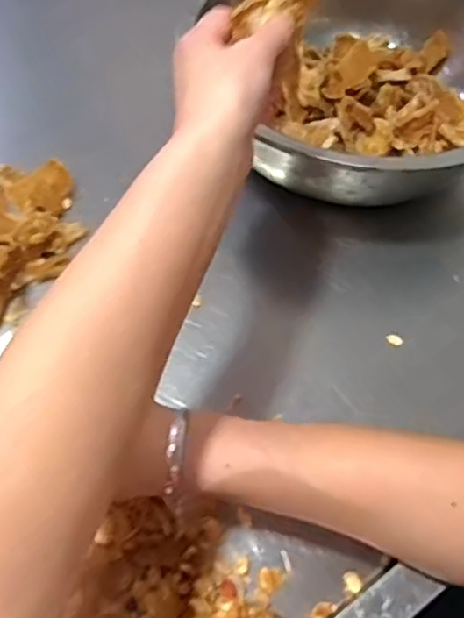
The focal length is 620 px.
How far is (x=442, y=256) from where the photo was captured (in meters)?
0.61

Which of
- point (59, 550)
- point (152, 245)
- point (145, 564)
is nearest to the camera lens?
point (59, 550)

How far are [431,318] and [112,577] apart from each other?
0.30 meters

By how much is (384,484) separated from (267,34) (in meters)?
0.26

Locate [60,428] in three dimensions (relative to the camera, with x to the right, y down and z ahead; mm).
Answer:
(-61, 41, 232)

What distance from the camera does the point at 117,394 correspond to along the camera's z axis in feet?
0.83

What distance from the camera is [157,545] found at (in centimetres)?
41.7

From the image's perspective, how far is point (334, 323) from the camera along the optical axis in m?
0.52

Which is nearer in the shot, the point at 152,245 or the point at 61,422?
the point at 61,422

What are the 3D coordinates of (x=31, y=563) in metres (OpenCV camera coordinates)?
(-0.064, 0.079, 0.216)

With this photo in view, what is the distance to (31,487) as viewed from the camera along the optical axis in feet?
0.72

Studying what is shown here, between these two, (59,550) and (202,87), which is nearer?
(59,550)

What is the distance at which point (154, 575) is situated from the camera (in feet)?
1.34

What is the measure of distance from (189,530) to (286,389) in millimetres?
125

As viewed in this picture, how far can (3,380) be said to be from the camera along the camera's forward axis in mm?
236

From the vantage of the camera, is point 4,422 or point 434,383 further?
point 434,383

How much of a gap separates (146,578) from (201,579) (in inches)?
1.35

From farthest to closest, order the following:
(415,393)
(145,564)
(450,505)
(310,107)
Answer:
1. (310,107)
2. (415,393)
3. (145,564)
4. (450,505)

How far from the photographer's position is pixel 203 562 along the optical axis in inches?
16.83

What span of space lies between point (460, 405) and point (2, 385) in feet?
1.22

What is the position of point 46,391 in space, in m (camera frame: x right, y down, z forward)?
(-0.067, 0.028, 0.234)

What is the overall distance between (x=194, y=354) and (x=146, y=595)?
0.560 ft

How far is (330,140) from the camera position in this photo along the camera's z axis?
1.680ft
